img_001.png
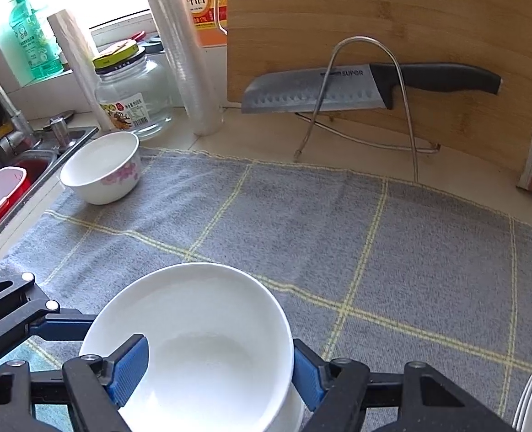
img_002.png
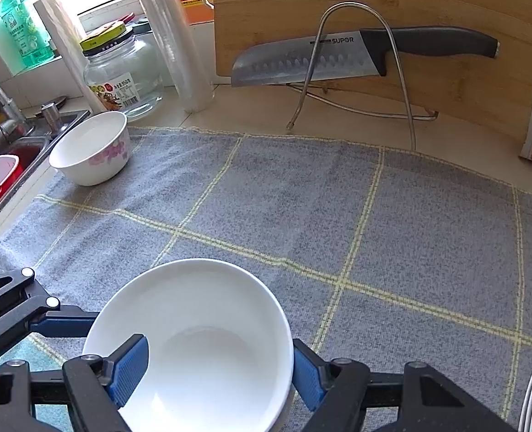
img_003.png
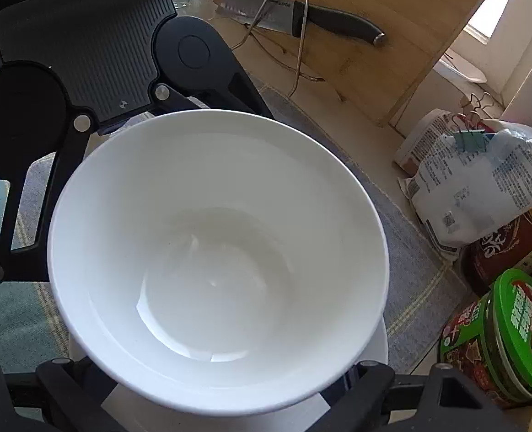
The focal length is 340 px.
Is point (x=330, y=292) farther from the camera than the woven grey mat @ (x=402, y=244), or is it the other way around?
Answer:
the woven grey mat @ (x=402, y=244)
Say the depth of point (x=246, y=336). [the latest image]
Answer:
12.1 cm
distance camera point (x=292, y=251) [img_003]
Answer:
13.5 cm
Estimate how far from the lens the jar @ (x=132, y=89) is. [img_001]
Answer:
44.1 cm
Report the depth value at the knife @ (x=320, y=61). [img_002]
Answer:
32.1 cm
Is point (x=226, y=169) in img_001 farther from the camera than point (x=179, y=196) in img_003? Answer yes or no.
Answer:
yes
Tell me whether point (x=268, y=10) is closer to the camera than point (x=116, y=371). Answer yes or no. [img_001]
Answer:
no
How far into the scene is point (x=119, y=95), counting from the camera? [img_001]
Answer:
44.0 cm
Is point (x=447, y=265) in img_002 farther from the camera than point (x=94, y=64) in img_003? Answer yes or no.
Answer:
yes
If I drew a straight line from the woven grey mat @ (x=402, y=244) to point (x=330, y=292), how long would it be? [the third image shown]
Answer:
21.1 cm
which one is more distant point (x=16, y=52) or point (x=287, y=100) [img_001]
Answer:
point (x=16, y=52)
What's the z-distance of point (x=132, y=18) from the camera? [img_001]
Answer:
57.9 cm
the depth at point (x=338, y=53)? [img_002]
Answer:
30.5 cm
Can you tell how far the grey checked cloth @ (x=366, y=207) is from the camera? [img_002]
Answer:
28.6 cm
